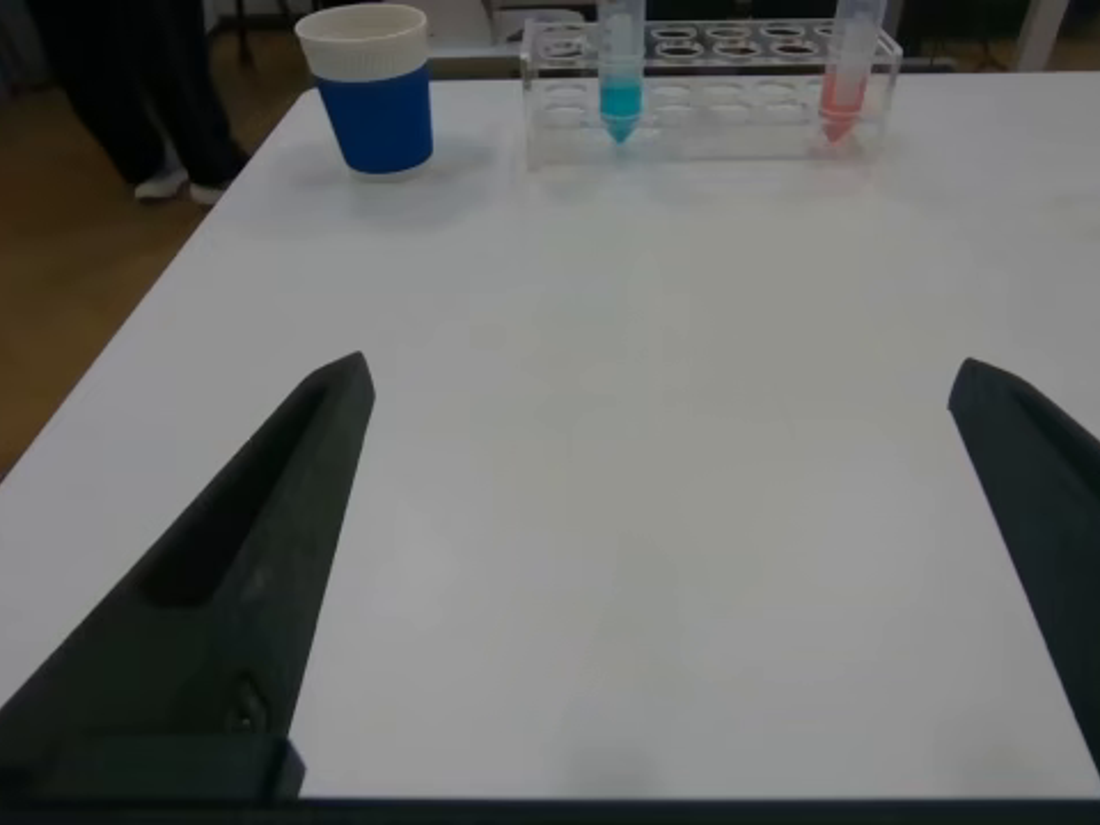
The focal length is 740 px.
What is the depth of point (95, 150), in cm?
223.5
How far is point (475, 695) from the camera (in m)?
0.233
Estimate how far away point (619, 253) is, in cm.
42.1
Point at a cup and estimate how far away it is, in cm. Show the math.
Location: (365, 42)
Edges: (320, 95), (428, 86)
Apparent size = sqrt((428 - 320)**2 + (95 - 86)**2) = 108 px
True size ~ 6.5 cm
Depth = focal length * true size / apparent size = 740 * 6.5 / 108 = 44.5 cm
